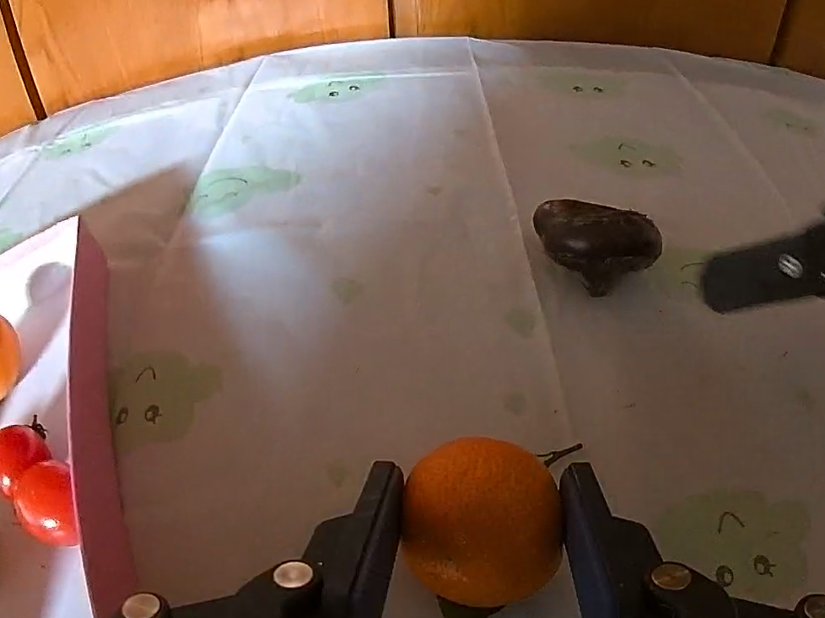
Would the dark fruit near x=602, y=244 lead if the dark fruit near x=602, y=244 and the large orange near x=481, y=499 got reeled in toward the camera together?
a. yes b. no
b. no
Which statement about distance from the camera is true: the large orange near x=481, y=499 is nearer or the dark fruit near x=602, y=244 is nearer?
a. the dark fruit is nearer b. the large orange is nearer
b. the large orange is nearer
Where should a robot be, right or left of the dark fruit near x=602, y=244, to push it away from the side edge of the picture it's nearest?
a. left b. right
b. right
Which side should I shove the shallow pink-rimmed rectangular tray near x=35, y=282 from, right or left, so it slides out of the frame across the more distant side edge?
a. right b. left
b. left
